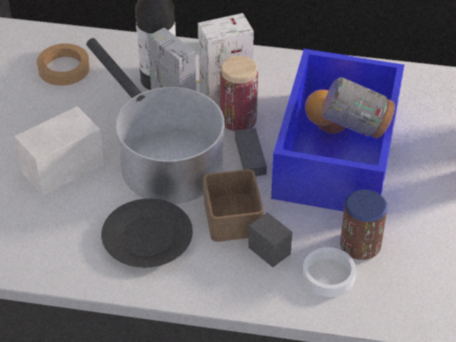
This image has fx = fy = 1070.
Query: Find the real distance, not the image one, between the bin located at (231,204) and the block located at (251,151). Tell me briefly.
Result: 0.13 m
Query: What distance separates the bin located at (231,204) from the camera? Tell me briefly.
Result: Somewhere near 1.99 m.
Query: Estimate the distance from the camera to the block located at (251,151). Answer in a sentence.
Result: It's about 2.06 m away.
